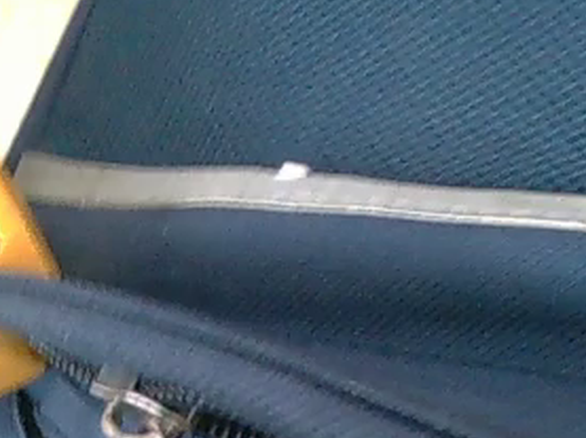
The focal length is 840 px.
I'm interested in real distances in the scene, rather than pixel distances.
**Question:** Please give distance of the spot at pixel (288, 121) from the spot at pixel (231, 104).
**Answer:** About 0.013 m.

**Question:** Out of the spot at pixel (496, 375) and the spot at pixel (231, 104), which one is the farther away?
**Answer:** The spot at pixel (231, 104).

**Question:** Using depth, how far is the spot at pixel (371, 115) from the spot at pixel (496, 375)?
**Answer:** About 0.045 m.

**Question:** In three-dimensional space, how far apart are the spot at pixel (240, 87) and the spot at pixel (441, 98)?
**Answer:** About 0.037 m.

**Question:** Find the depth of the spot at pixel (32, 436).
**Answer:** About 0.123 m.

**Question:** What's the range from the camera to the spot at pixel (240, 87)?
**Answer:** About 0.142 m.

